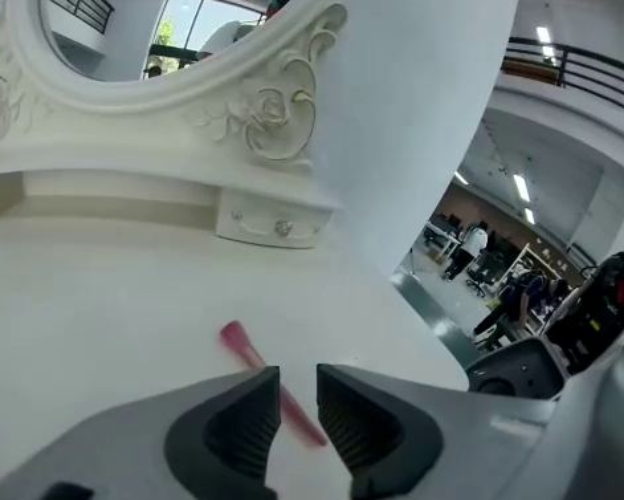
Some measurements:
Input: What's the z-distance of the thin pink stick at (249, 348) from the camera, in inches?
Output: Its depth is about 5.9 inches.
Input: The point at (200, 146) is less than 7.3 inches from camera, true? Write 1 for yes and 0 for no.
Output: 0
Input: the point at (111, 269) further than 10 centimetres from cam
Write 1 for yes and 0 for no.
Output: 1
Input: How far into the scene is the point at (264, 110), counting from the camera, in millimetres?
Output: 285 millimetres or so.
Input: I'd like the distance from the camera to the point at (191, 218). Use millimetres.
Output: It's about 284 millimetres away.
